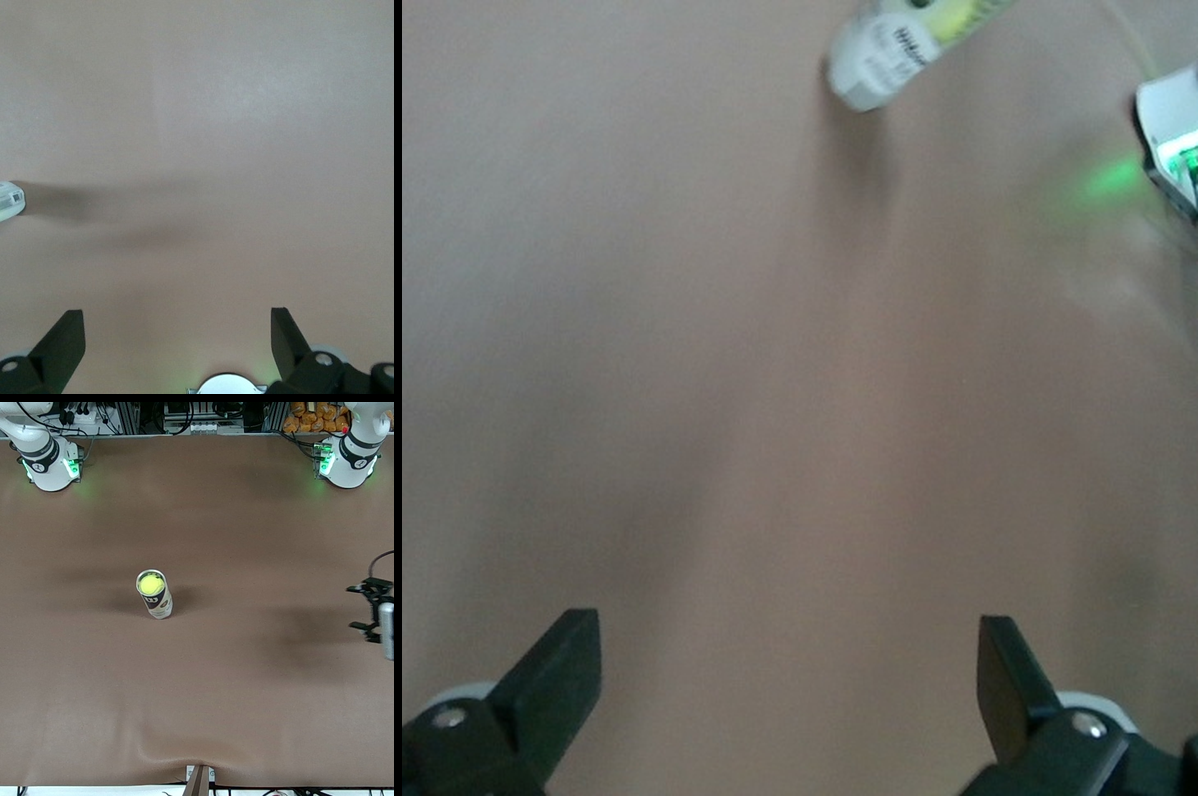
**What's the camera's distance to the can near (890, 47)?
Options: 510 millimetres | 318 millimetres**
510 millimetres

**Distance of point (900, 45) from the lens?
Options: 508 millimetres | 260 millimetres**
508 millimetres

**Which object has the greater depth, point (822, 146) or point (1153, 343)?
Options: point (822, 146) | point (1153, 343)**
point (1153, 343)

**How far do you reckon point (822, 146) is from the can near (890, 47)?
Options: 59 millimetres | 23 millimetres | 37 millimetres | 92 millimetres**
92 millimetres

